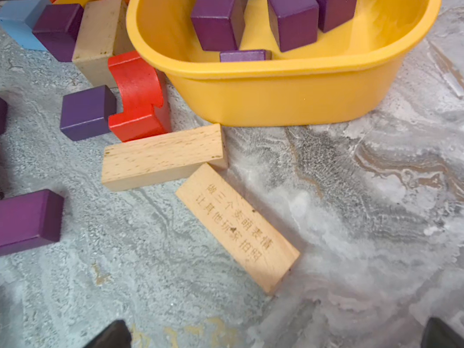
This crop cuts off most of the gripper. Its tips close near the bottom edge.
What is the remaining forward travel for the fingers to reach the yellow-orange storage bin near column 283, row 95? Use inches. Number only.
3.7
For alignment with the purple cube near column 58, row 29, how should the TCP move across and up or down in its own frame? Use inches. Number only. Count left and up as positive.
(6.3, 2.9)
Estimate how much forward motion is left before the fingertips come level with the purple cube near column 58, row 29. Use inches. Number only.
6.9
